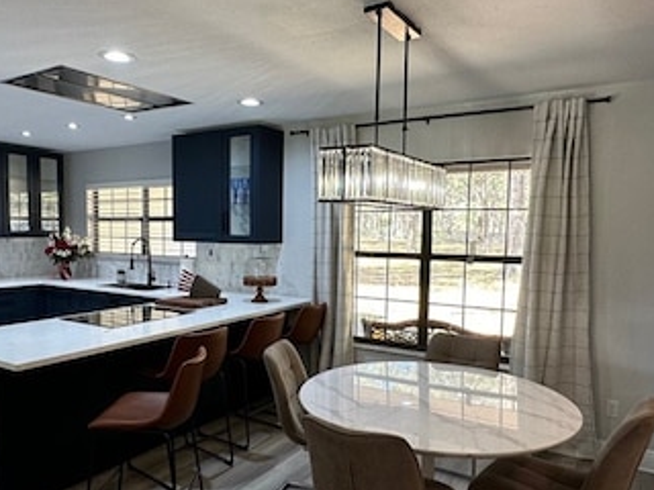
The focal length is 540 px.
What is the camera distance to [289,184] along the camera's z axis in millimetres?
4699

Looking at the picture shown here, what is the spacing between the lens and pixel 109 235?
19.7 ft

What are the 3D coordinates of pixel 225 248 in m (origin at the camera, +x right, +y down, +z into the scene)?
(-1.01, 0.04, 5.09)

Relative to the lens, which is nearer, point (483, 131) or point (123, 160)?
point (483, 131)

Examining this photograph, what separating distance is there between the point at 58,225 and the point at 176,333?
392 centimetres

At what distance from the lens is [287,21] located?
2.36 m

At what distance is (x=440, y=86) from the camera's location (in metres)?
3.57

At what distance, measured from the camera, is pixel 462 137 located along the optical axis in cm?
404

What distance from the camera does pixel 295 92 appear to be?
361 centimetres

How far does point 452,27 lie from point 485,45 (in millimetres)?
346

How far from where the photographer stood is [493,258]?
3.99 metres

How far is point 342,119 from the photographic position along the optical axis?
176 inches

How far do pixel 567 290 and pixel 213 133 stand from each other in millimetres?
3023

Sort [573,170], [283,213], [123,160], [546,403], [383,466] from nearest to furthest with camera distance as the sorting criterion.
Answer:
[383,466] → [546,403] → [573,170] → [283,213] → [123,160]

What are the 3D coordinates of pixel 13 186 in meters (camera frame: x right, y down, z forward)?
(-3.50, -0.64, 5.62)

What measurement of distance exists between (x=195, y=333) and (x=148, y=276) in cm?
272

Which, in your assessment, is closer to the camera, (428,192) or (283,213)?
(428,192)

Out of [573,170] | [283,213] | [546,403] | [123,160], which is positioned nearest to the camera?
[546,403]

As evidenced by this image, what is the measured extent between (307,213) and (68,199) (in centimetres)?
336

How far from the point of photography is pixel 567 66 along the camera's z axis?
3.19m

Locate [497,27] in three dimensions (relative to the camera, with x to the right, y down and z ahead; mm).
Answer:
(729, -956, 2532)

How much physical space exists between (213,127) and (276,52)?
7.02 ft
